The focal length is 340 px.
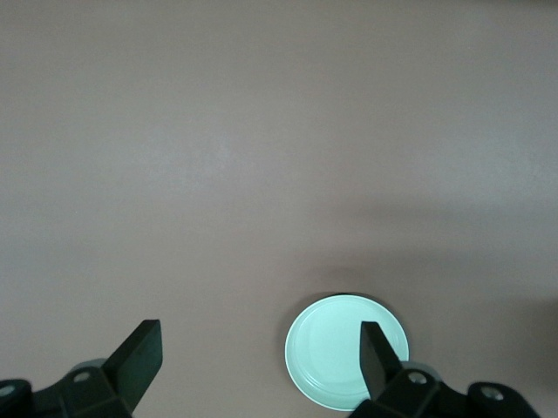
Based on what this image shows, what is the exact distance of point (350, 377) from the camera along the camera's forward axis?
1.816 feet

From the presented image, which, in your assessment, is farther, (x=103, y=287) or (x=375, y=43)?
(x=103, y=287)

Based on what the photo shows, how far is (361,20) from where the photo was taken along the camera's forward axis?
1.676ft

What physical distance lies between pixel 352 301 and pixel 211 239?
0.810 feet

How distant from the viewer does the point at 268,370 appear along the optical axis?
563mm

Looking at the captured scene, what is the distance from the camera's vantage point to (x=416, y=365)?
0.530m

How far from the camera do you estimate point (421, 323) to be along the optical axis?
54.3 centimetres

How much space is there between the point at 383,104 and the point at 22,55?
570mm

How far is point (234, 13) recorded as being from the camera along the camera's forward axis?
0.517 metres

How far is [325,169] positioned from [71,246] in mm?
433

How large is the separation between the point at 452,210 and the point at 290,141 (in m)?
0.274

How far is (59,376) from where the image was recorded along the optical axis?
602 millimetres

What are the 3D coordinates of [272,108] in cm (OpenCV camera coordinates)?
(-1.4, -16.3, 52.3)

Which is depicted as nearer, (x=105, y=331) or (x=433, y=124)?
(x=433, y=124)

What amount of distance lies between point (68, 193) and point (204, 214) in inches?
8.88

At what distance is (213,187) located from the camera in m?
0.536

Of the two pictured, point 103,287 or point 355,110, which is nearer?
point 355,110

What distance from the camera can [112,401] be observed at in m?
0.084

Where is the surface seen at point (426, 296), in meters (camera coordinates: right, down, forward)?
(0.232, 0.133, 0.539)

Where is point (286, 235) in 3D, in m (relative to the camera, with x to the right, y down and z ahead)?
(0.008, 0.035, 0.540)

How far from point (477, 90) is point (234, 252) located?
0.451 metres
